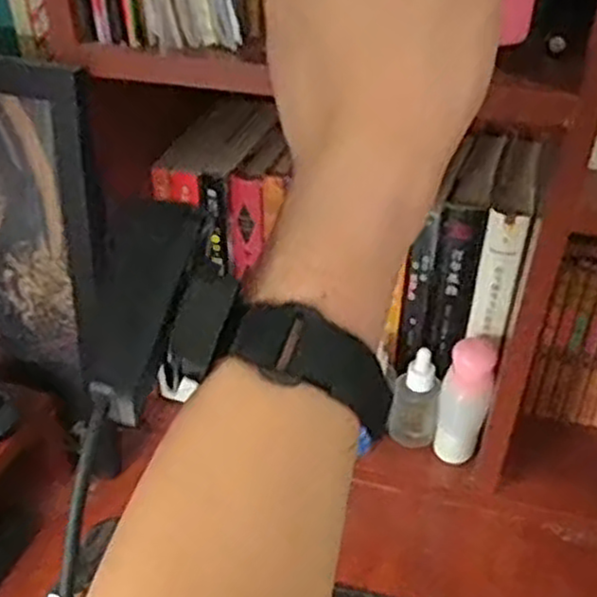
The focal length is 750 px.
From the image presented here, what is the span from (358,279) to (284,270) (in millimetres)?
25

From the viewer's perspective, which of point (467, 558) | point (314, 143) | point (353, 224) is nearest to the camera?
point (353, 224)

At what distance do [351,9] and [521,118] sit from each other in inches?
7.44

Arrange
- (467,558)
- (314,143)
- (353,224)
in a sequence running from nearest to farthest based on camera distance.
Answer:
(353,224) → (314,143) → (467,558)

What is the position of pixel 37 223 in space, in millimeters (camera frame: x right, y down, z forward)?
(-187, -51, 541)

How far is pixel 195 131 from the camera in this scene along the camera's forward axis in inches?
24.01

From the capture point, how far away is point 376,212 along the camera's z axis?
0.264 metres

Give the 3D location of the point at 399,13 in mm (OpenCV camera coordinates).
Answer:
(35, -98, 284)

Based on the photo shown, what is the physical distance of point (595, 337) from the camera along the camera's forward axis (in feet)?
2.021

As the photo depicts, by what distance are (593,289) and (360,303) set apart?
0.392 m

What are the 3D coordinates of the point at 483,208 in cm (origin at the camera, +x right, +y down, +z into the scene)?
(13.1, -6.1, 55.2)

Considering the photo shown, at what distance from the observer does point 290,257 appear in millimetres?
256

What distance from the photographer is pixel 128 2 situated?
0.468 metres

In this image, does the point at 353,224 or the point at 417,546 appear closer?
the point at 353,224

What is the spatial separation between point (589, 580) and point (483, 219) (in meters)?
0.288

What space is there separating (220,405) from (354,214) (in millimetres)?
80

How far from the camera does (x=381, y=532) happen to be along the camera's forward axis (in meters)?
0.596

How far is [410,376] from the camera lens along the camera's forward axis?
0.615 metres

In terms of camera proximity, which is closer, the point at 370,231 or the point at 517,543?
the point at 370,231

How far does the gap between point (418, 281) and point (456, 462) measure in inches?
6.19

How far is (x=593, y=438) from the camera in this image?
0.668 metres

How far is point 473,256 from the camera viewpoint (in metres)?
0.570

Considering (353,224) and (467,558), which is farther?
(467,558)
